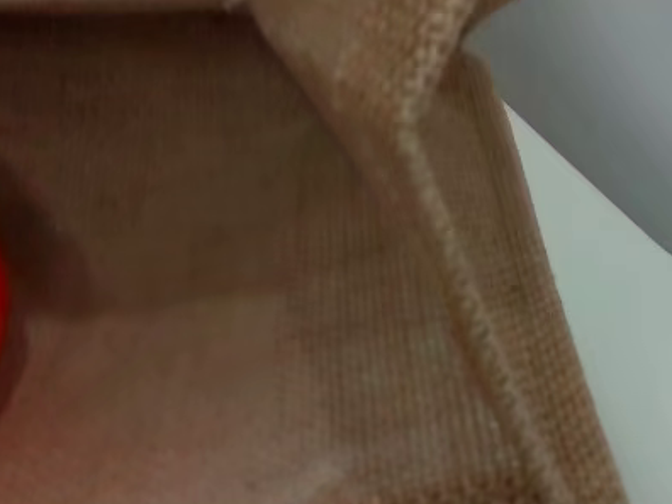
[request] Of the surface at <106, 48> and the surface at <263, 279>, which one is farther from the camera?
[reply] the surface at <106, 48>
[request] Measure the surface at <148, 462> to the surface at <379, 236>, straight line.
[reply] 7.2 cm
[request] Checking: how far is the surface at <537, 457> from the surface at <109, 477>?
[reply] 9.3 cm
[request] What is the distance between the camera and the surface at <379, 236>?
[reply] 23.8 cm
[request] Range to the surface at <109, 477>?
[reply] 21.2 cm
